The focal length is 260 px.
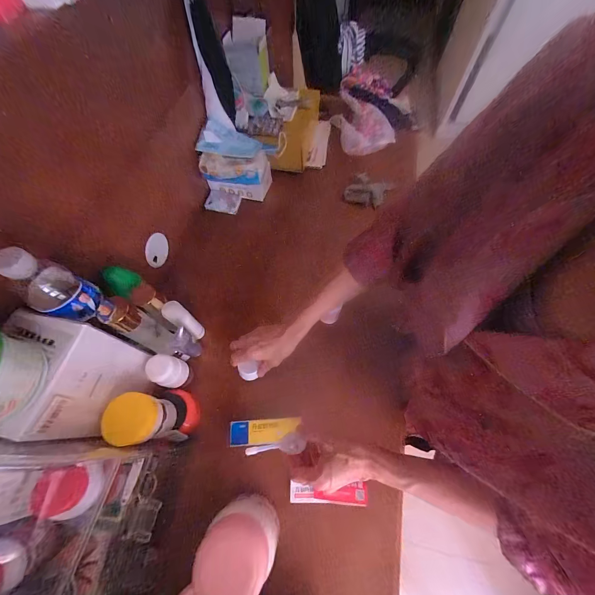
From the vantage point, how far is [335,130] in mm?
803

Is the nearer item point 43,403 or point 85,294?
point 43,403

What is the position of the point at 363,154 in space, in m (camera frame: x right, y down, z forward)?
(0.206, -0.443, 0.819)

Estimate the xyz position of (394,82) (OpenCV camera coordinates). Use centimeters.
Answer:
(48.1, -106.8, 131.1)

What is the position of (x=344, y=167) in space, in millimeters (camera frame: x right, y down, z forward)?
(140, -392, 796)

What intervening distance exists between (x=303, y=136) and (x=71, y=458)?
85.9cm

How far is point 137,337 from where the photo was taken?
420mm

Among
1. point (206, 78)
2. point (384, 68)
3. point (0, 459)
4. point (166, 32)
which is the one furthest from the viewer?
point (384, 68)

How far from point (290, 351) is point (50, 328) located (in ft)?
1.050

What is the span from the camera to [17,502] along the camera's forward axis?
0.274 meters

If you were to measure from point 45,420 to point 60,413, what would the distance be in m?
0.017

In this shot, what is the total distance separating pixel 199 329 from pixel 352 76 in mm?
1252

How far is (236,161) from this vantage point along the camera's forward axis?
2.101ft

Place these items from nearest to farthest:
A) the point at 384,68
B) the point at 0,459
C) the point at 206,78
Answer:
the point at 0,459 → the point at 206,78 → the point at 384,68

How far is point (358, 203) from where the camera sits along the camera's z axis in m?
0.736

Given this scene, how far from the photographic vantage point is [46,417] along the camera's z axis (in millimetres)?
294

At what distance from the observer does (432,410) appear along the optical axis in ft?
1.071

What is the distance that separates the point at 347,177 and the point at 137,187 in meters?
0.560

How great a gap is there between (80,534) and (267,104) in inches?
36.44

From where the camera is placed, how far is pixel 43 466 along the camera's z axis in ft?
0.975

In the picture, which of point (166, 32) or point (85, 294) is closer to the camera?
point (85, 294)

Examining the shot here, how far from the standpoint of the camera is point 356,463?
0.337m

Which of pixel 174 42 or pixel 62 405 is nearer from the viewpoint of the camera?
pixel 62 405
